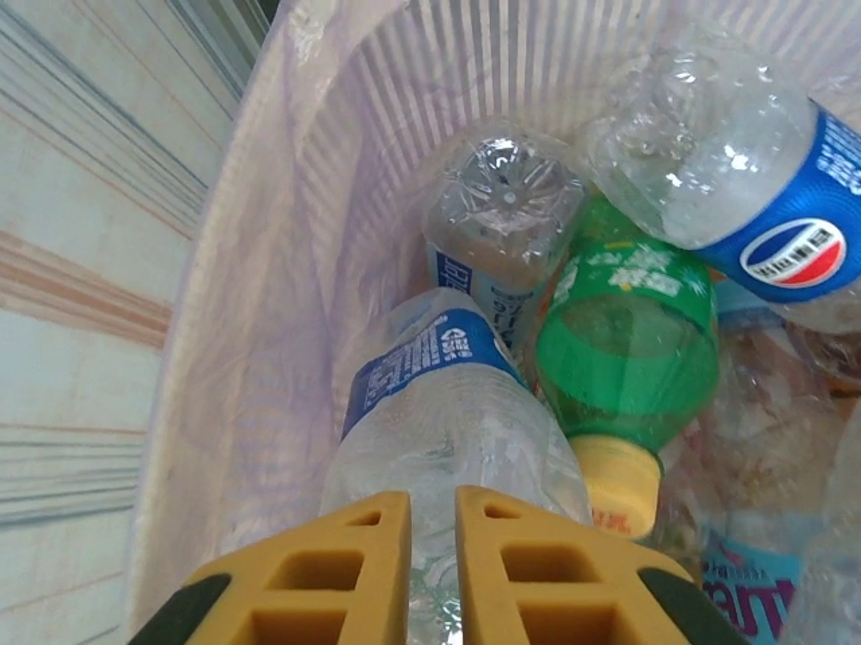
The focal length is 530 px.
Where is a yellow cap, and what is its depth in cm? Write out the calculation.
Pixel: (620, 470)
Edges: (609, 437), (639, 536)
Size in pixels = sqrt((639 - 609)^2 + (536 - 437)^2) = 103 px
True size ≈ 2.7 cm
Distance = focal length * true size / size in pixels = 530 * 2.7 / 103 = 13.9 cm
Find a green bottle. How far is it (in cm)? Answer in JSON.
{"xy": [626, 350], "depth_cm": 16.0}
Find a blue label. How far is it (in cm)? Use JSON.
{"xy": [797, 254], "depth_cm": 15.2}
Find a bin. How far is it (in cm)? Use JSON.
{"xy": [366, 88], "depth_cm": 14.7}
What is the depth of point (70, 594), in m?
0.29
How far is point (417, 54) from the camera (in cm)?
15.0
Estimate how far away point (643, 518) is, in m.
0.14
